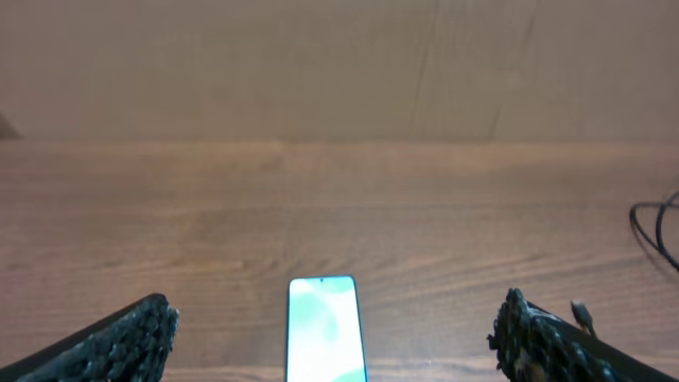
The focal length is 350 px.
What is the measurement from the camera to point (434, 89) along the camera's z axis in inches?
21.80

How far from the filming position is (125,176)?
0.525 metres

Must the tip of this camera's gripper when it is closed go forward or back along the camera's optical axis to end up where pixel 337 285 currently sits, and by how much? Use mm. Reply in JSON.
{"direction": "forward", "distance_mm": 289}

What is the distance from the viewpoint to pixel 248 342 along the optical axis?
1.136 feet

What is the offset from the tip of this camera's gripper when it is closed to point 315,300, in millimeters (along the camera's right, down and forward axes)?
(-26, 84, 276)

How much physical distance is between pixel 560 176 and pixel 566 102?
0.438ft

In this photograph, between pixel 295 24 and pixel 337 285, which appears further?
pixel 295 24

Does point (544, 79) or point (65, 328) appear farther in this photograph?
point (544, 79)

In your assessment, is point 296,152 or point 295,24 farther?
point 296,152

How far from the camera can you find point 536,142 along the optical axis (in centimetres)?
61.7

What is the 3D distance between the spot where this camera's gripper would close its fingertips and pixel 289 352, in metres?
0.270

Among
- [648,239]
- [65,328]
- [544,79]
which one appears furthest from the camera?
[544,79]

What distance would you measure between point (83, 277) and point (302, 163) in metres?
0.321

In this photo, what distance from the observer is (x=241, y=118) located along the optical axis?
0.575m

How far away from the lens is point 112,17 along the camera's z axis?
0.464m

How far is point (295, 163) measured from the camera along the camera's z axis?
0.555 metres

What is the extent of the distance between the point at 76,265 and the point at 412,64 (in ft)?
1.716

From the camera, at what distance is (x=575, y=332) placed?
0.072 m

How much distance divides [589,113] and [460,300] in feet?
1.464

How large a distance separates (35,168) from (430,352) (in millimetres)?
631

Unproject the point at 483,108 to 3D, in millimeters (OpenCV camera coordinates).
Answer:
(241, -140, 581)

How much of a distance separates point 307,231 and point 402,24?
319 millimetres

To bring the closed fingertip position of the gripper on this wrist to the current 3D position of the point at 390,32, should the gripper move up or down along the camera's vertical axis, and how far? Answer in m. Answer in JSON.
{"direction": "up", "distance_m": 0.263}

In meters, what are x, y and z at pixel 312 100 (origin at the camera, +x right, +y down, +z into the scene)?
(-0.045, -0.148, 0.558)

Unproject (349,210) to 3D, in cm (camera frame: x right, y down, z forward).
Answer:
(1.3, 2.6, 48.2)

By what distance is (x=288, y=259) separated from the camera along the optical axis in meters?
0.421

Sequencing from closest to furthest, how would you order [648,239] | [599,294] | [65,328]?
[65,328]
[599,294]
[648,239]
